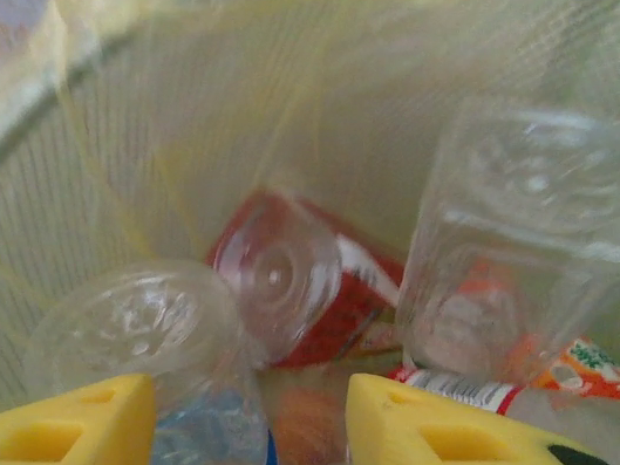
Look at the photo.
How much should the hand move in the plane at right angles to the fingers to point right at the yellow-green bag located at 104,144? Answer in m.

0.044 m to the left, then 0.033 m up

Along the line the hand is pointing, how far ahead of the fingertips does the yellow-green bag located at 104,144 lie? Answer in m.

0.066 m

